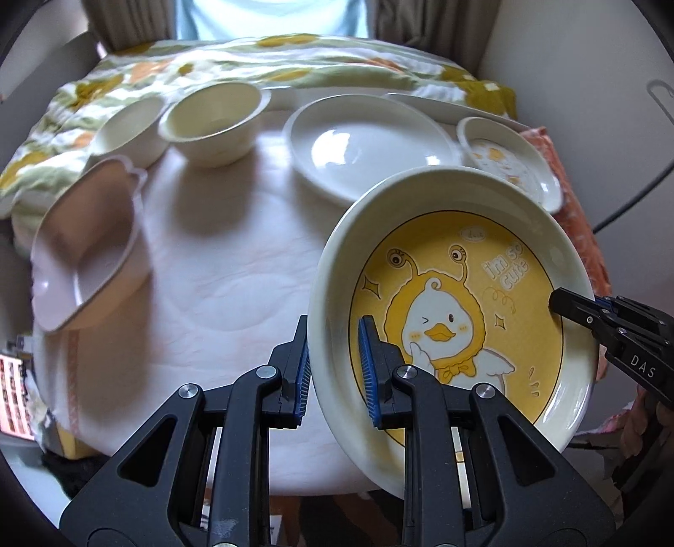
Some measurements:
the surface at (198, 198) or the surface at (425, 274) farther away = surface at (198, 198)
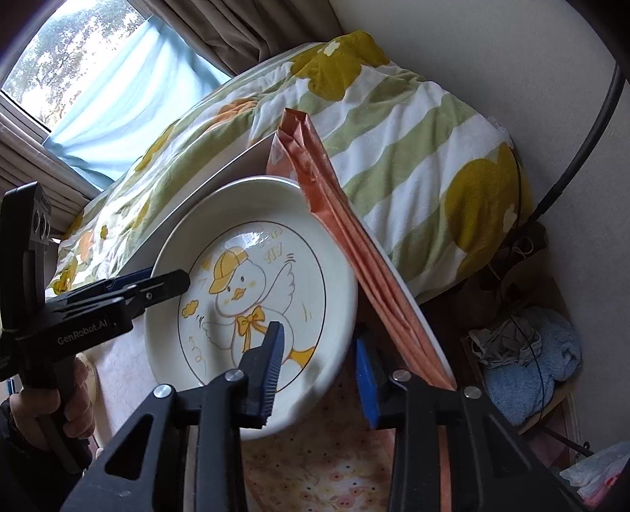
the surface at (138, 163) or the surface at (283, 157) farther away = surface at (138, 163)
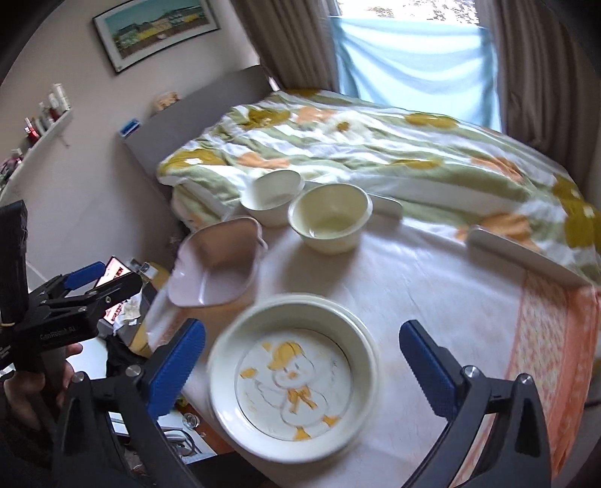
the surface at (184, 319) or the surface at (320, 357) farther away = surface at (184, 319)
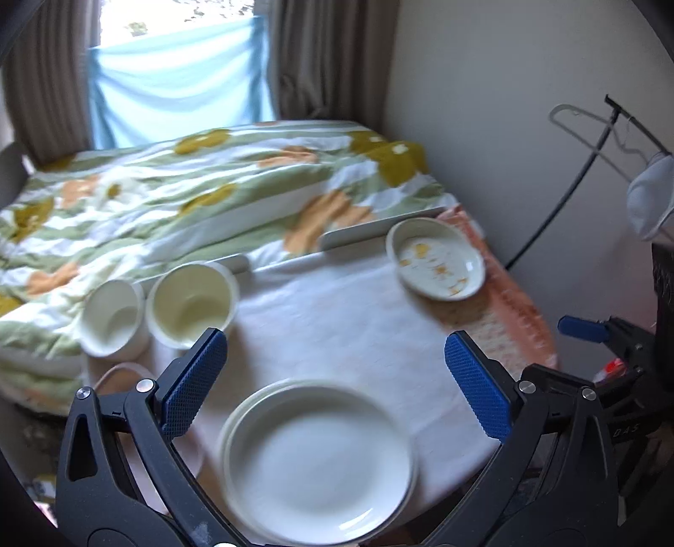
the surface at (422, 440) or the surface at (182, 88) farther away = surface at (182, 88)
